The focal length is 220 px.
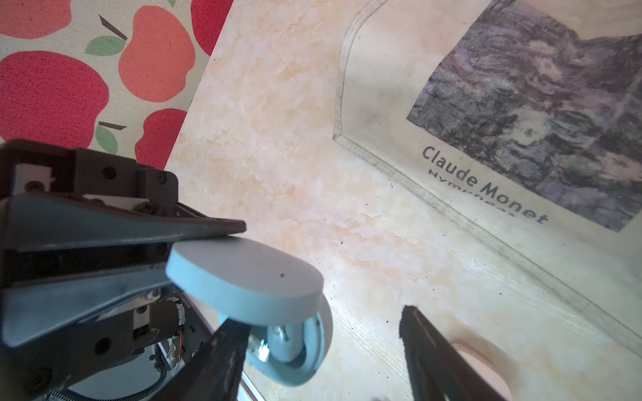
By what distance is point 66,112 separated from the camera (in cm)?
43.3

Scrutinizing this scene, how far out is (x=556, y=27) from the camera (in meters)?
0.190

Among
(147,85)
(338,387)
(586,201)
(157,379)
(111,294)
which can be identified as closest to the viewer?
(111,294)

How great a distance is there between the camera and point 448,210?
0.258m

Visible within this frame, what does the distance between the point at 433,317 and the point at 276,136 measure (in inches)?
13.38

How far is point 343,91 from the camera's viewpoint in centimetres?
26.6

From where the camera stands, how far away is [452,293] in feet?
0.814

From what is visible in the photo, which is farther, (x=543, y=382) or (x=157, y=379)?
(x=157, y=379)

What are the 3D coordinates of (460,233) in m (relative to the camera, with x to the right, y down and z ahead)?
(0.155, 0.042, 0.253)

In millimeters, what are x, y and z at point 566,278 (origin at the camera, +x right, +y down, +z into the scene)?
(228, 74, 209)

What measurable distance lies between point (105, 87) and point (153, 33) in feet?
0.486

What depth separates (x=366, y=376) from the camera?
0.274 meters

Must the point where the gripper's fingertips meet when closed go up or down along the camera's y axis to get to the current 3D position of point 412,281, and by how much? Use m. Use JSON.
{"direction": "down", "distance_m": 0.048}

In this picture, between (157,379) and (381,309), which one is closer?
(381,309)

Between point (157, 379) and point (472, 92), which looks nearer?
point (472, 92)

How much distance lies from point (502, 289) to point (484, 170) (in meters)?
0.124

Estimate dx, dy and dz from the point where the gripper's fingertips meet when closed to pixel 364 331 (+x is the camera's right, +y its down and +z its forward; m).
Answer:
(0.052, 0.113, 0.188)

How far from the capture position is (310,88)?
0.381 meters

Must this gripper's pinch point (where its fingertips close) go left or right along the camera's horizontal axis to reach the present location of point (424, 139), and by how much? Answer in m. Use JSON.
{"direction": "right", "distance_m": 0.099}

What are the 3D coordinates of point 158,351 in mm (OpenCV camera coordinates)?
(-321, 287, 437)

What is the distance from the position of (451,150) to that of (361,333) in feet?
0.747

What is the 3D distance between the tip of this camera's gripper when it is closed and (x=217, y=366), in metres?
0.042

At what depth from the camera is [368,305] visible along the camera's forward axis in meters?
0.286

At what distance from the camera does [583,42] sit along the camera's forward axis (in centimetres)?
18.0

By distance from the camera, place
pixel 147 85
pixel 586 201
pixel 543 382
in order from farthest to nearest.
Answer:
1. pixel 147 85
2. pixel 543 382
3. pixel 586 201

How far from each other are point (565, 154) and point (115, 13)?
2.312 feet

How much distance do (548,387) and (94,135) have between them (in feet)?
2.607
